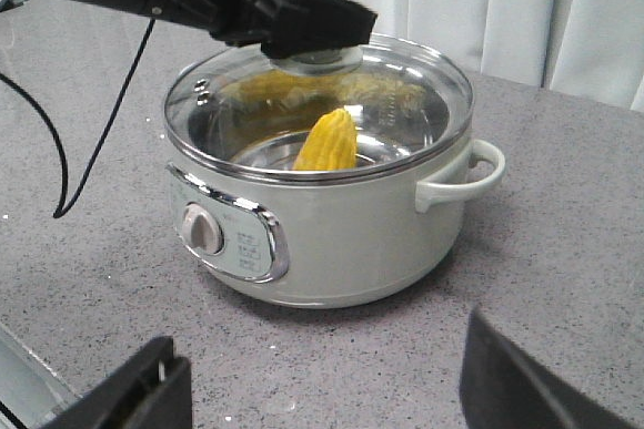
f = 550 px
How far in front of the tool tip does the lid near <242, 110> sit along the approach axis, ignoring sideways offset?
Estimated 16.2in.
Identify whether the lid near <242, 110> is left or right of the gripper in the image.
Left!
Is the gripper lined up with the pot near <319, 239> to within 1in?
No.
Does the direction the gripper faces take it within 0.77in of the corn near <329, 149>?
No.
What's the sideways correction so the jaws line up with the silver knob near <200, 230>?
3.3in left, more or less.
How far ahead along the tool axis is the silver knob near <200, 230> from the TCP?
Something like 10.1in.
